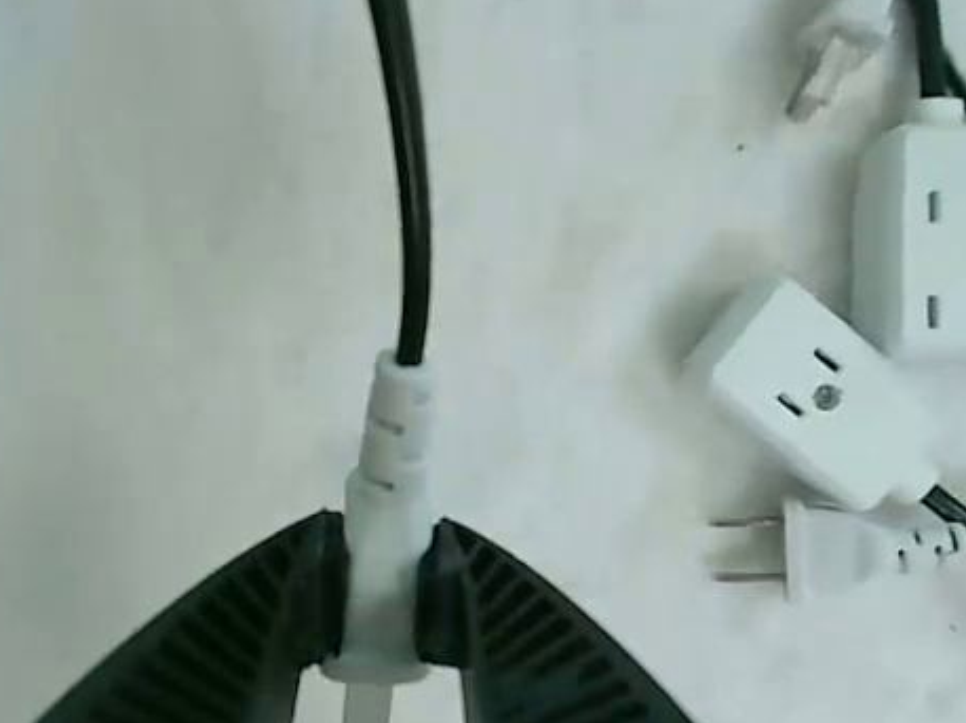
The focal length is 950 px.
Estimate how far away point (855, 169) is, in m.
0.216
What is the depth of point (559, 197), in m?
0.218
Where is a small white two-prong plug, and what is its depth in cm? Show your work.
Location: (838, 551)
Edge pixels: (838, 595), (847, 513)
Span in pixels = √((847 − 838)² + (595 − 513)²) = 82 px
Real span ≈ 1.8 cm
Depth = focal length × real span ÷ span in pixels = 950 × 1.8 ÷ 82 = 20.9 cm
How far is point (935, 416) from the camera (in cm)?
21.7
